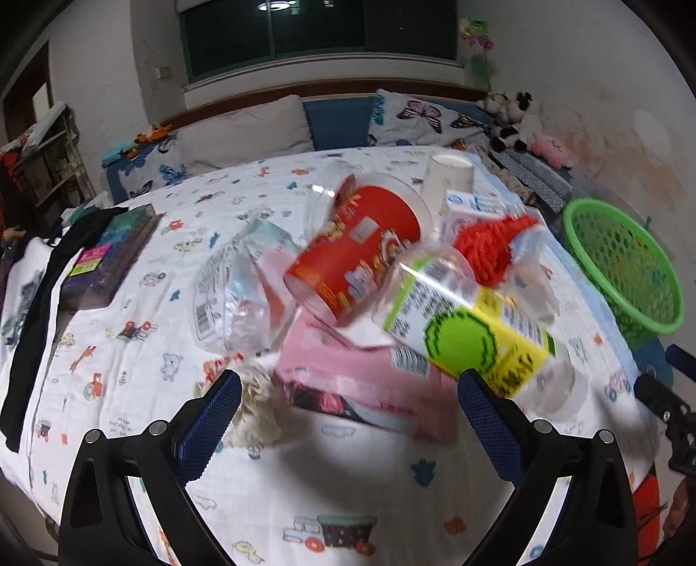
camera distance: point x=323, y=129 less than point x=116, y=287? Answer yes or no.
No
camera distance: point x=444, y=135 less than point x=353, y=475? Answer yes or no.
No
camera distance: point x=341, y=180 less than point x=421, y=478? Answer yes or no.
No
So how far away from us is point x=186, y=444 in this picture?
Approximately 5.9 cm.
